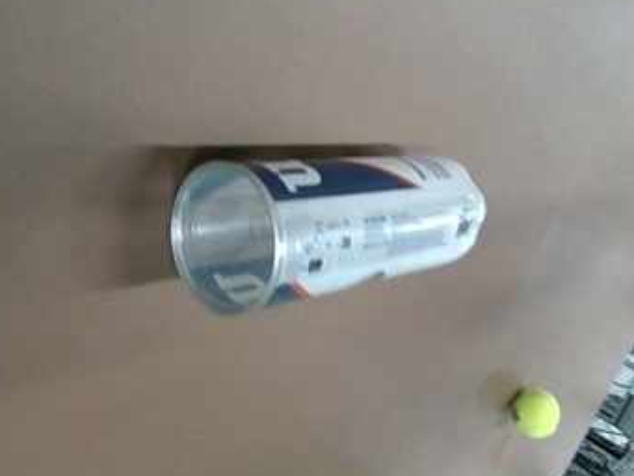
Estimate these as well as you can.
Q1. Pixel (501,475) vs pixel (32,10): how much deeper into the scene is the first? Tell me briefly.
A1. My estimate is 879 millimeters.

Q2. What's the distance from my viewpoint to pixel (560,71)? Tell me briefly.
A2. Roughly 635 millimeters.

Q3. Please compare pixel (389,244) and pixel (566,69) and say which is nearer to the camera. Tell me briefly.
A3. Pixel (389,244) sits closer.

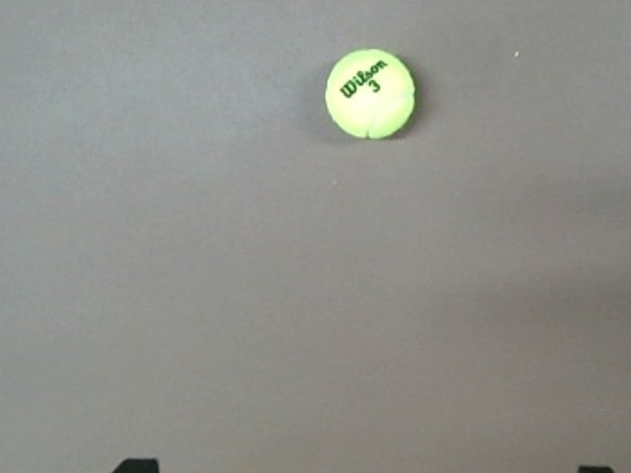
Q4. What's the distance from my viewpoint to pixel (164,399)? Tell me briefly.
A4. Roughly 655 millimeters.

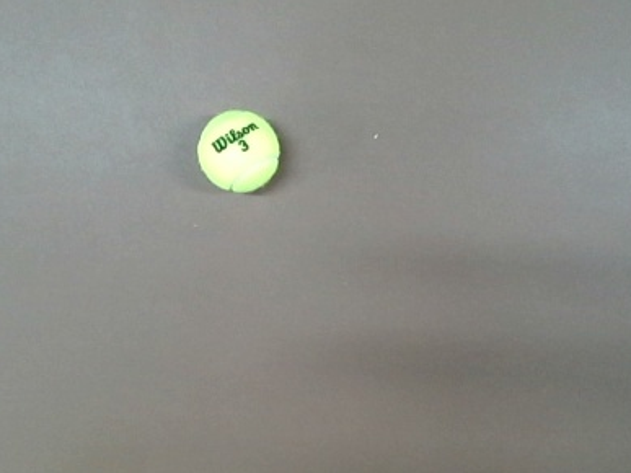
Q5. What's the distance from my viewpoint to pixel (517,411)? Tell me briefly.
A5. Roughly 614 millimeters.

